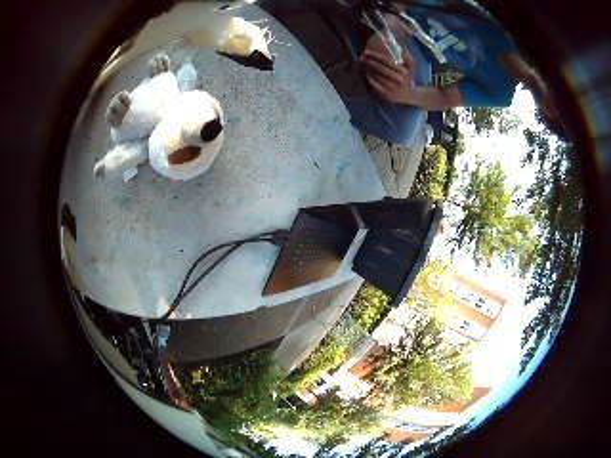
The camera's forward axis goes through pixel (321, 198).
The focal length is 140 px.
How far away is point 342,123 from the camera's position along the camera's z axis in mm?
312

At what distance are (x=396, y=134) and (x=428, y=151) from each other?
5079mm

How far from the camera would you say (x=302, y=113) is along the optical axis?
228 millimetres

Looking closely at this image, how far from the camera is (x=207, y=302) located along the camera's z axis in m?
0.21

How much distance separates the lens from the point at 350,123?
1.093 feet

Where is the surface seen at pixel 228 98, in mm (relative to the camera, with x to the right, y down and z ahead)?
(-119, -148, 136)

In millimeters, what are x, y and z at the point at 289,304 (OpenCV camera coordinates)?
(-324, 1028, 1395)

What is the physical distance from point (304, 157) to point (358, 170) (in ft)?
0.75

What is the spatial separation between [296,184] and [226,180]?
133 mm

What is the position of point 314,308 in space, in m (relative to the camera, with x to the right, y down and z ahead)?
(-0.071, 1.486, 1.941)

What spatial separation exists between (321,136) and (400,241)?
549mm

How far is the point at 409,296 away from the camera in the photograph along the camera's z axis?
4140 millimetres

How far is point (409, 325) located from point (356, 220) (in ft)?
20.04

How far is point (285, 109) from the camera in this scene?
0.20 metres

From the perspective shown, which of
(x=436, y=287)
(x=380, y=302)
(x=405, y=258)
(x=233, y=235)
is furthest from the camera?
(x=436, y=287)

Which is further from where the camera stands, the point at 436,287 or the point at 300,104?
the point at 436,287

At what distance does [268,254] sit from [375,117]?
0.55 meters

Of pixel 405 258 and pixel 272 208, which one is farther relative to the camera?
pixel 405 258

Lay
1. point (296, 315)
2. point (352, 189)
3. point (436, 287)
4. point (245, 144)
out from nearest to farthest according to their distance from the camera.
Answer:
point (245, 144), point (352, 189), point (296, 315), point (436, 287)

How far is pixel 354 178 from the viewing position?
0.43 m

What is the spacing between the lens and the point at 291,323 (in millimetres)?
1617

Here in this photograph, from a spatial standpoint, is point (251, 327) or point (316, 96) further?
point (251, 327)

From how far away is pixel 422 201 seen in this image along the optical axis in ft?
0.64
